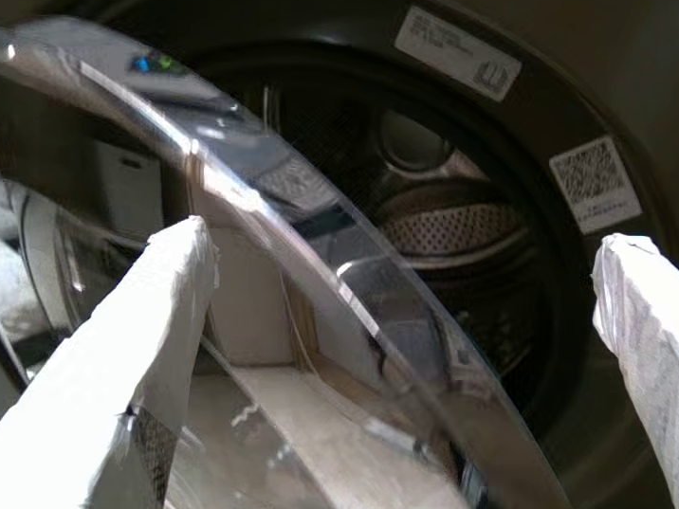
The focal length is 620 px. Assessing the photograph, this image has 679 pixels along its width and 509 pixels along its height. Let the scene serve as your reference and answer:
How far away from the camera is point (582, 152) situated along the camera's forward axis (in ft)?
1.071

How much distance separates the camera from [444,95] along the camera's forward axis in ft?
1.080

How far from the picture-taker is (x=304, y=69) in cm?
34.1

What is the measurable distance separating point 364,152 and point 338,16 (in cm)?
8.5

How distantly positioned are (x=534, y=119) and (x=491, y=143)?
0.026 meters

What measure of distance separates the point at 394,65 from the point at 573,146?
0.104 metres

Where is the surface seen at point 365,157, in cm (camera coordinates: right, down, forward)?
(1.7, -5.9, 38.2)

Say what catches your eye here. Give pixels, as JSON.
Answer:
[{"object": "drum", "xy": [447, 220]}]

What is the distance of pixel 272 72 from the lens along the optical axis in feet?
1.144

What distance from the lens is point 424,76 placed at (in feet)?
1.071

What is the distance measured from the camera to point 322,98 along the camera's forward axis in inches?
14.17

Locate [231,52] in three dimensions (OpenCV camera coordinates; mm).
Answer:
(-59, -112, 347)

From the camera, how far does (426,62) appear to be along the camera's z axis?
32.1 centimetres

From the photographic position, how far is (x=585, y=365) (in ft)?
1.456
